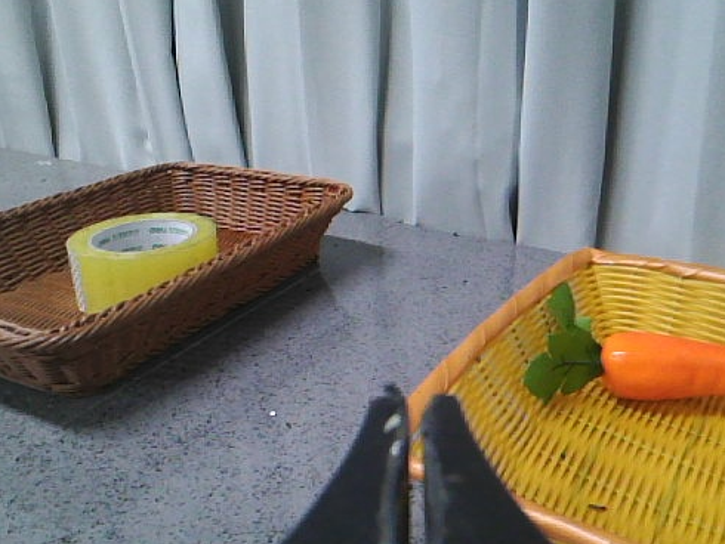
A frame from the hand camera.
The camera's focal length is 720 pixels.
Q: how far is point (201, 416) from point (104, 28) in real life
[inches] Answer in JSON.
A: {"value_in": 25.7}
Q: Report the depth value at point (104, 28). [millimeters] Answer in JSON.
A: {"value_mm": 927}
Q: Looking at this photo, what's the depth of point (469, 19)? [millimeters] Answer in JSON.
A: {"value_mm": 652}
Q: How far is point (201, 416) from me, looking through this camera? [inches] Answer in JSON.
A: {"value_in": 18.1}
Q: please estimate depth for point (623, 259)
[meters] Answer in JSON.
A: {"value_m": 0.505}
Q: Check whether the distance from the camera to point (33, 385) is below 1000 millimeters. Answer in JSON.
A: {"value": true}
